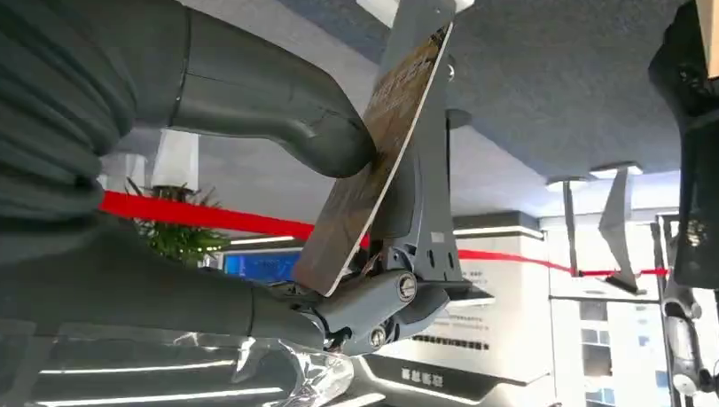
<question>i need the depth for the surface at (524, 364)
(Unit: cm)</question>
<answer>446.8 cm.</answer>
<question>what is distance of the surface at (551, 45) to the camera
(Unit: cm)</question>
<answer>156.0 cm.</answer>
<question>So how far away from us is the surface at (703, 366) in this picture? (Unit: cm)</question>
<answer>145.1 cm.</answer>
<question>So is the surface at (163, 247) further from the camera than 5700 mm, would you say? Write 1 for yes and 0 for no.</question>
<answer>0</answer>
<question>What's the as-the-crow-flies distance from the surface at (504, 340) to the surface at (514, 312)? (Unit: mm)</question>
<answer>361 mm.</answer>
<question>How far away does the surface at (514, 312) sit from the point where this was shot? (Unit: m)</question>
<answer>4.650 m.</answer>
